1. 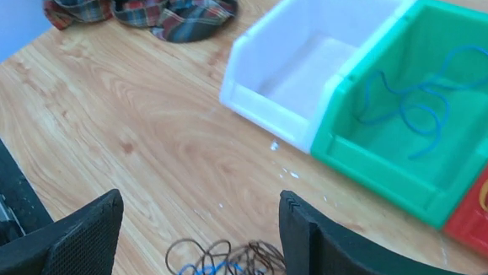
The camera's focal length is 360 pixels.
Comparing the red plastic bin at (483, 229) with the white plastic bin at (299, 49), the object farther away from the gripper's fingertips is the white plastic bin.
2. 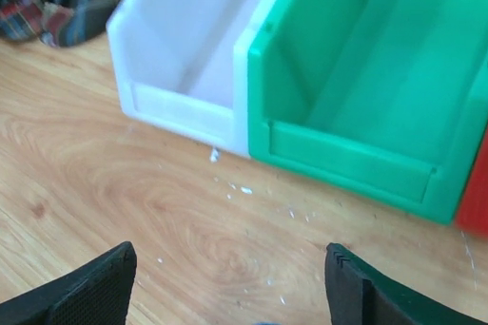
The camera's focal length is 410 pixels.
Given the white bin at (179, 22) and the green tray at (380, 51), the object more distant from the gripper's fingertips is the white bin.
